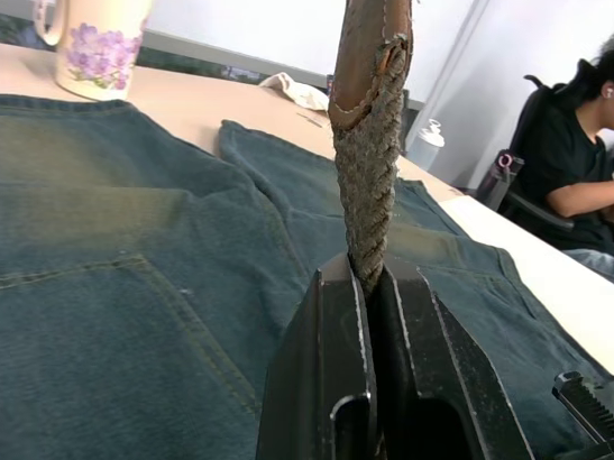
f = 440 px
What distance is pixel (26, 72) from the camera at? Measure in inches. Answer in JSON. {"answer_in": 15.3}
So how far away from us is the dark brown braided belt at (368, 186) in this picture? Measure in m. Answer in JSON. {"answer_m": 0.082}
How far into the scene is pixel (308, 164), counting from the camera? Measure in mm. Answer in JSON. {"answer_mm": 479}
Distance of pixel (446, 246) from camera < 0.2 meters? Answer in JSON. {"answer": false}
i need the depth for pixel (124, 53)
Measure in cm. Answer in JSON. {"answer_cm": 39.2}
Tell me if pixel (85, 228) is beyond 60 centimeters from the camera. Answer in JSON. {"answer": false}
